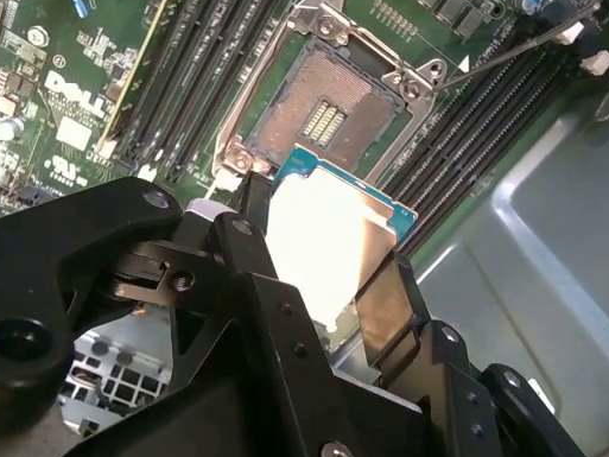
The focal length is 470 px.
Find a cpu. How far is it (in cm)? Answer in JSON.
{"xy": [327, 236], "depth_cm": 14.3}
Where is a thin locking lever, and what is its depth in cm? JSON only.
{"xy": [532, 44], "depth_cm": 16.0}
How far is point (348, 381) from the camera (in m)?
0.089
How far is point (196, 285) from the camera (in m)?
0.103
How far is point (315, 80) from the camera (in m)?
0.204
